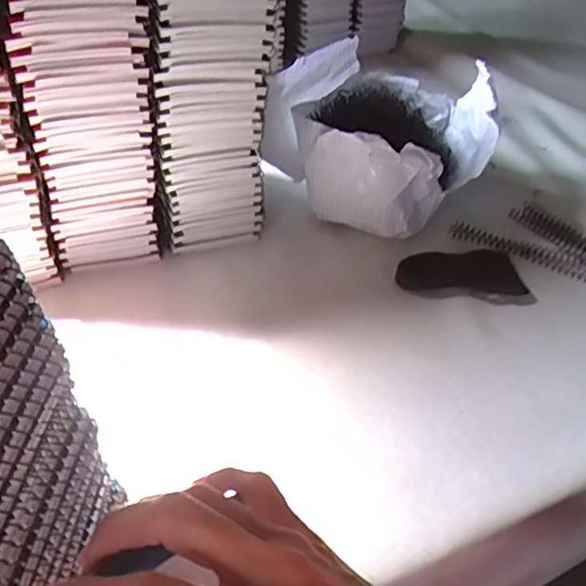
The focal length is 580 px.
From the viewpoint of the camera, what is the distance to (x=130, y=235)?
1.743 ft

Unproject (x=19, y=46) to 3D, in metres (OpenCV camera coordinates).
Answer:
(-0.184, -0.166, 0.388)

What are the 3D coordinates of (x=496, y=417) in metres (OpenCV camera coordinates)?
(0.158, 0.097, 0.447)

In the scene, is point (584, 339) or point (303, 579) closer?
point (303, 579)

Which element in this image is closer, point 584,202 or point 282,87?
point 282,87

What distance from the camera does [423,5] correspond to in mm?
1134

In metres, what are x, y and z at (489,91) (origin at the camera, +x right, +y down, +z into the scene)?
(0.200, -0.205, 0.587)

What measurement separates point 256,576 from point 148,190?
0.38 metres

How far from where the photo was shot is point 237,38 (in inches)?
17.46

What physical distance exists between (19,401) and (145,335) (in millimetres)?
263

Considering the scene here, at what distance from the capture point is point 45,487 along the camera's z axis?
0.795ft

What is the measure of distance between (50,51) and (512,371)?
16.91 inches

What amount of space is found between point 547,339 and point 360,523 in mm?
244

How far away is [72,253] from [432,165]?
1.118ft

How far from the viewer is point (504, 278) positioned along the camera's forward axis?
555 millimetres

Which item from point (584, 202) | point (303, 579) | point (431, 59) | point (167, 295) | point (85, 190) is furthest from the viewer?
point (431, 59)

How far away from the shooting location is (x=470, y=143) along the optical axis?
0.63 metres

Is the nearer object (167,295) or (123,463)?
(123,463)

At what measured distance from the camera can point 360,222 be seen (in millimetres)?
587

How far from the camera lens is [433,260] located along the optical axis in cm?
55.7

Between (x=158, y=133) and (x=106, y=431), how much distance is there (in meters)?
0.24

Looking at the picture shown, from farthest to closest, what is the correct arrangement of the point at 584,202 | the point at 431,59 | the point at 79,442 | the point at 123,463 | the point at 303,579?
1. the point at 431,59
2. the point at 584,202
3. the point at 123,463
4. the point at 79,442
5. the point at 303,579

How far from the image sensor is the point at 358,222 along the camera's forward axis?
0.59 metres
